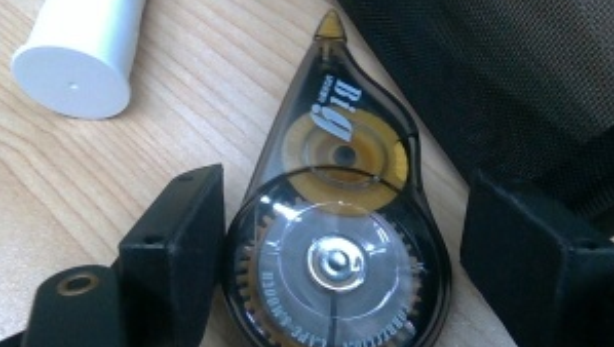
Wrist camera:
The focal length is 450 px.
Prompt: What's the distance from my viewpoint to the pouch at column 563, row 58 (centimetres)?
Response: 7.6

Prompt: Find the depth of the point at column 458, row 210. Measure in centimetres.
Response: 11.7

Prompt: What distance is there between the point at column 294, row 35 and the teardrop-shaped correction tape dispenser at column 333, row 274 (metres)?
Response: 0.089

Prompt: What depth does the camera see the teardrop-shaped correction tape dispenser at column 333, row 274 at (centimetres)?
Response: 8.0

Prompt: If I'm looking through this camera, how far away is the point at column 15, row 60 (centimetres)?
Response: 10.2

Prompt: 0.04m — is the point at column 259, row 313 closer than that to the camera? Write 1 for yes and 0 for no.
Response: 0

